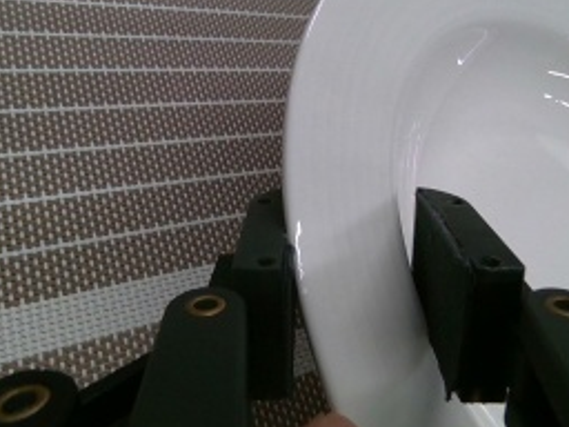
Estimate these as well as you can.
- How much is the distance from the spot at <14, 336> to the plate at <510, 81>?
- Approx. 15.9 cm.
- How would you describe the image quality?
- Slightly soft and grainy
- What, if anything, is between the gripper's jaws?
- The rim of a white dish is between the jaws.
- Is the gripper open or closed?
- Partly open
